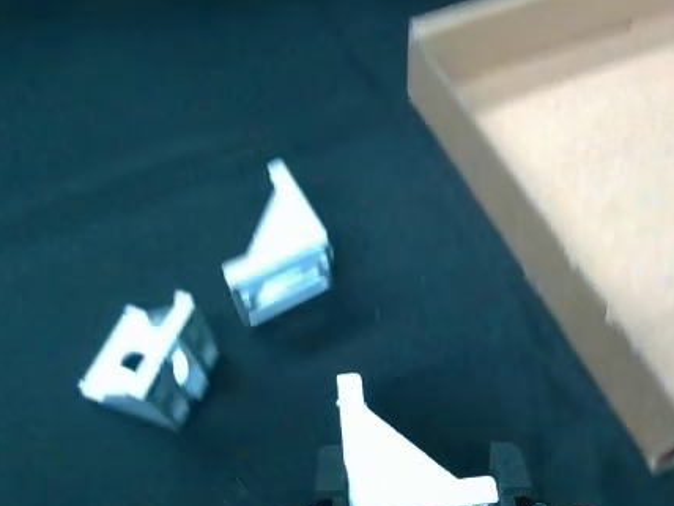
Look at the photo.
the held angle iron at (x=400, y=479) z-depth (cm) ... 15
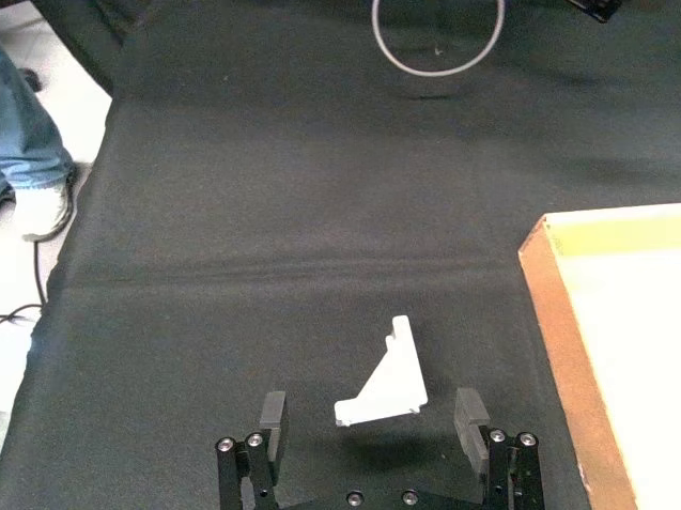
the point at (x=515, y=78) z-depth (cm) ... 31
